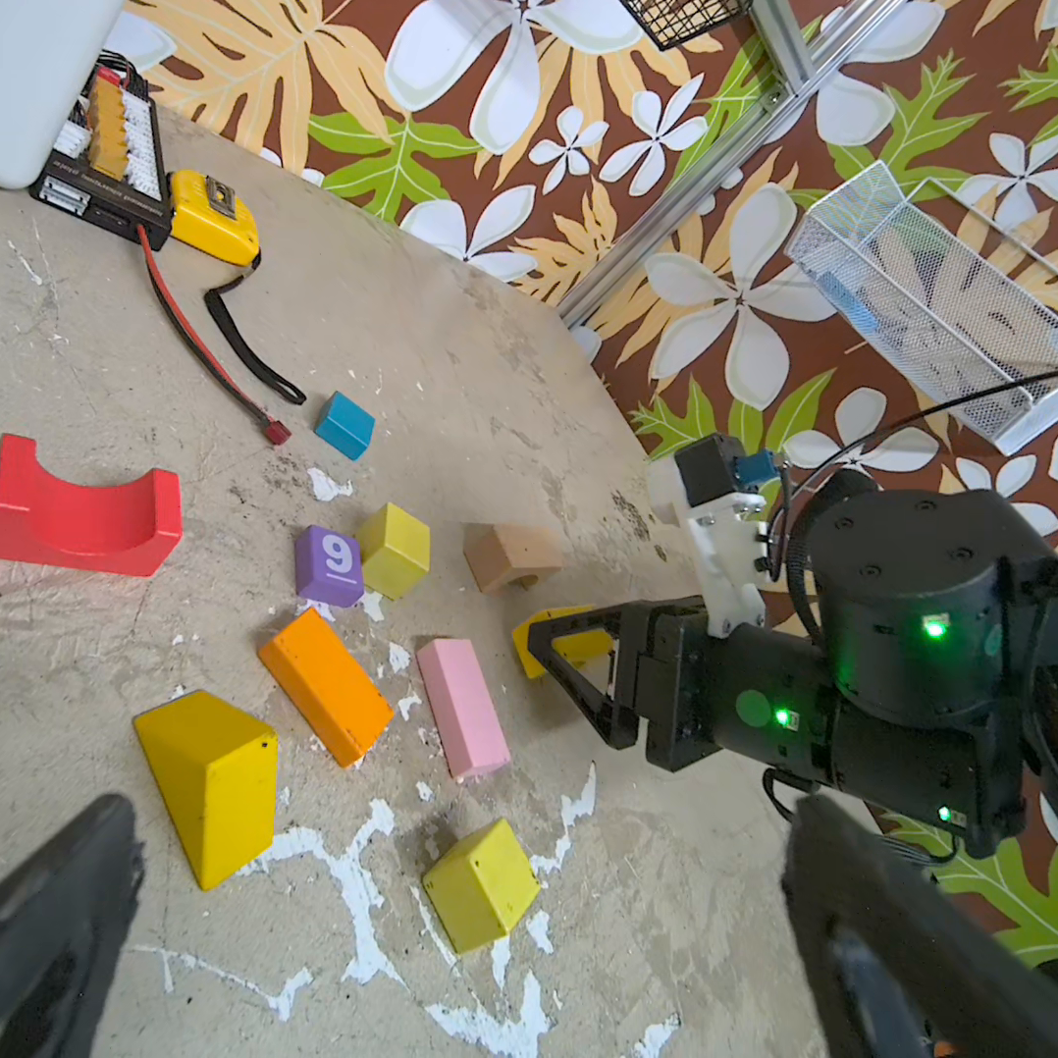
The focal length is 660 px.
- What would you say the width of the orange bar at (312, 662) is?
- 3.0 cm
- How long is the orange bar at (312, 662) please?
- 5.7 cm
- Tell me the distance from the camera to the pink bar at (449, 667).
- 33.0 cm
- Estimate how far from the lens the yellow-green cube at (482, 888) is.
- 25.1 cm
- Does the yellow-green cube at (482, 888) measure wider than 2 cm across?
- yes
